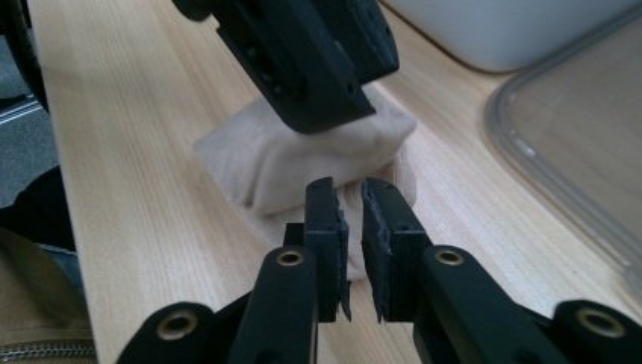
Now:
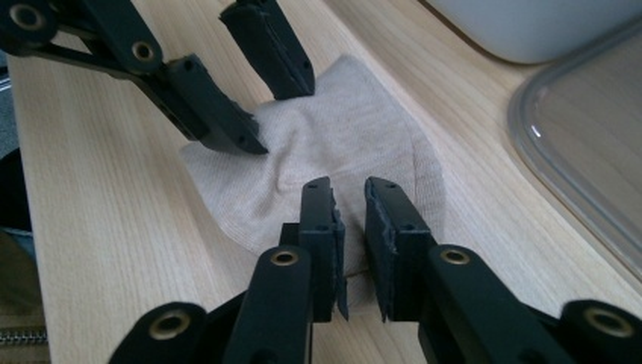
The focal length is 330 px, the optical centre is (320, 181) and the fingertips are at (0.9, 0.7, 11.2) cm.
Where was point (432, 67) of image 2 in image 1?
[418, 78]
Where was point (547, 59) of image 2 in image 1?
[518, 67]
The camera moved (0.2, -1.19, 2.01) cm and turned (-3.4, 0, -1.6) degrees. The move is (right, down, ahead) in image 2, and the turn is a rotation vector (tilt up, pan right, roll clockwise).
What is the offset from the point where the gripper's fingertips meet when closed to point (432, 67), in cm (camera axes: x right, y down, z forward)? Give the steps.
Same point in image 1: (418, 78)
Lens distortion: small
Without the rotation = (418, 78) rotated by (3.4, 0, 1.6) degrees = (423, 59)
Parallax in x = 423 − 432 = -9 px, too small to triangulate
Depth by eye ≈ 16.7 cm
Right of the camera = (x − centre x) × depth / focal length = (432 − 320) × 16.7 / 330 = 5.7 cm
Down from the camera = (y − centre y) × depth / focal length = (67 − 181) × 16.7 / 330 = -5.8 cm
From the fingertips = (right, down, depth) − fingertips = (5.7, -5.8, 16.7) − (0.9, 0.7, 11.2) = (4.8, -6.5, 5.5) cm
Between the fingers? no
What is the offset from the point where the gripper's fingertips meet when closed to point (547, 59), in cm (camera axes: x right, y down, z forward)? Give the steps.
Same point in image 1: (518, 67)
Lens distortion: small
Without the rotation = (518, 67) rotated by (3.4, 0, 1.6) degrees = (526, 50)
Parallax in x = 526 − 547 = -21 px
Pixels from centre = 526 − 320 = 206 px
Depth = (focal length × move right − pixels from centre × move ahead) / parallax = (330 × 0.2 − 206 × 2.01) / (-21) = (66 − 414.06) / (-21) = -348.06 / (-21) = 16.6 cm
Right of the camera = (x − centre x) × depth / focal length = (547 − 320) × 16.6 / 330 = 11.4 cm
Down from the camera = (y − centre y) × depth / focal length = (59 − 181) × 16.6 / 330 = -6.1 cm
From the fingertips = (right, down, depth) − fingertips = (11.4, -6.1, 16.6) − (0.9, 0.7, 11.2) = (10.5, -6.8, 5.4) cm
Between the fingers? no
